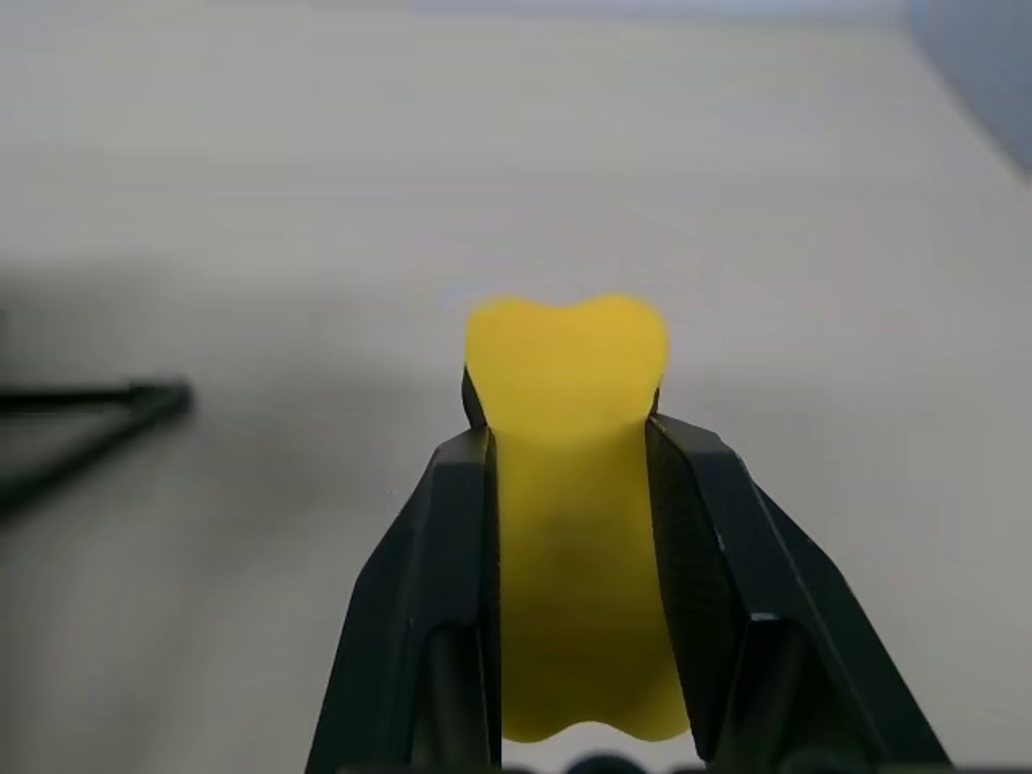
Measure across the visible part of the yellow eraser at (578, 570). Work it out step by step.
Real span: about 6.0 cm
Edges: (565, 307), (586, 721)
Apparent span = sqrt((586 - 565)^2 + (721 - 307)^2) = 415 px
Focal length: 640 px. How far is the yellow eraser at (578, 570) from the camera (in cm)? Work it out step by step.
Distance from the camera = focal length * real span / apparent span = 640 * 6.0 / 415 = 9.3 cm
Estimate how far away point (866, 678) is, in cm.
5.7
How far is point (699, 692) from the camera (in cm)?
7.1
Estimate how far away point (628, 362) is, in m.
0.100
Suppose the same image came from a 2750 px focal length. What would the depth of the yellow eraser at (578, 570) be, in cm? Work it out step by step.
Distance from the camera = focal length * real span / apparent span = 2750 * 6.0 / 415 = 39.8 cm
